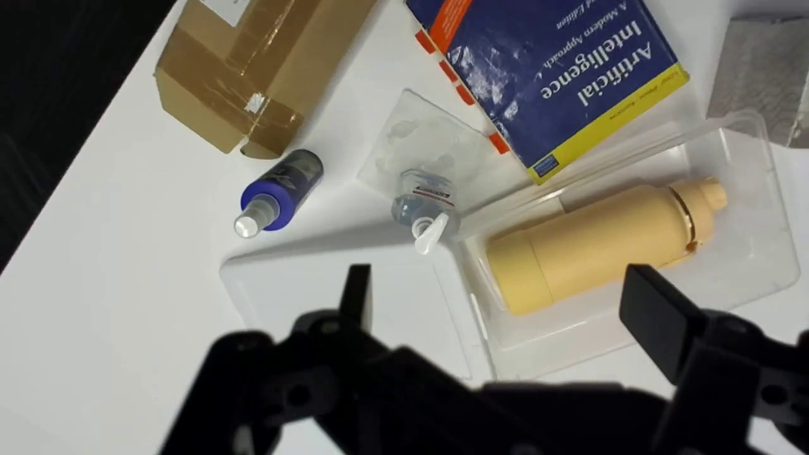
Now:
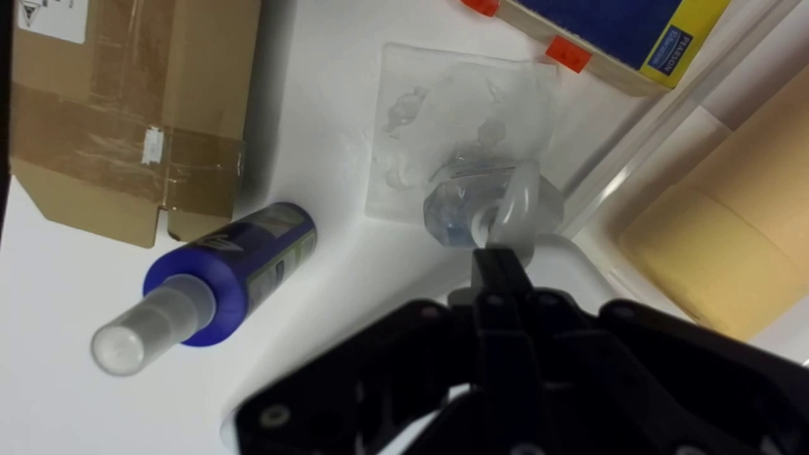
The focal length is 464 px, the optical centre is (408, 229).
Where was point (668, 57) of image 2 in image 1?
[543, 168]
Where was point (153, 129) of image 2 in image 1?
[258, 93]
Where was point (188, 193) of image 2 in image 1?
[264, 134]
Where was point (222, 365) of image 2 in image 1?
[234, 230]
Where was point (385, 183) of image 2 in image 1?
[374, 165]
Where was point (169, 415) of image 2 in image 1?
[187, 246]
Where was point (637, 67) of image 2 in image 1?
[527, 167]
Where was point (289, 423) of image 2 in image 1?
on the gripper
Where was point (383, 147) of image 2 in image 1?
[381, 145]
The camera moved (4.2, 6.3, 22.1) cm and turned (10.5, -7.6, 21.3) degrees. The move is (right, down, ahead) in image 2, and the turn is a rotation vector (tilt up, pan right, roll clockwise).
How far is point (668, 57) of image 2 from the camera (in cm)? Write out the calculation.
Match in image 1: (543, 168)
Lens distortion: small
Corrected for the turn = (543, 168) rotated by (-10.5, 7.6, -21.3) degrees = (591, 193)
Parallax in y = 193 - 57 = 136 px
Pixels from centre = 193 - 229 = -36 px
Depth = (focal length · move down - pixels from centre · move ahead) / parallax = (464 · 6.3 - (-36) · 22.1) / 136 = (2923.2 - (-795.6)) / 136 = 3718.8 / 136 = 27.3 cm
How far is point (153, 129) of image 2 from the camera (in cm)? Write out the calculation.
Match in image 1: (258, 93)
Lens distortion: small
Corrected for the turn = (258, 93) rotated by (-10.5, 7.6, -21.3) degrees = (304, 231)
Parallax in x = 304 - 153 = 151 px
Pixels from centre = 304 - 408 = -104 px
Depth = (focal length · move right - pixels from centre · move ahead) / parallax = (464 · 4.2 - (-104) · 22.1) / 151 = (1948.8 - (-2298.4)) / 151 = 4247.2 / 151 = 28.1 cm
